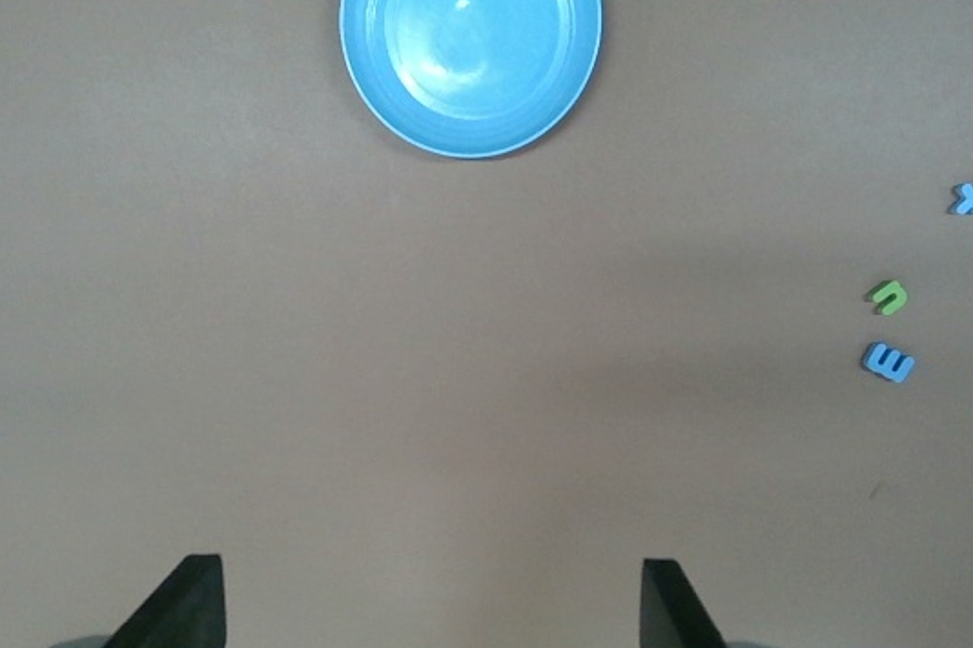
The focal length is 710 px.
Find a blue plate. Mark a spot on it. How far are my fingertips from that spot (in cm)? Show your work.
Where the fingertips would meet: pixel (431, 598), depth ≈ 16.4 cm
Blue plate: pixel (472, 13), depth ≈ 55.1 cm
Forward = object depth − fingertip depth = 55.1 − 16.4 = 38.7 cm
Right of the fingertips ≈ 0.8 cm
Down from the fingertips ≈ -31.2 cm
Distance = √(forward² + right² + down²) = √(38.7² + 0.8² + (-31.2)²) = 49.7 cm
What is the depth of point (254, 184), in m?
0.590
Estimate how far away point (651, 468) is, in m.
0.635
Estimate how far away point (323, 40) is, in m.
0.563
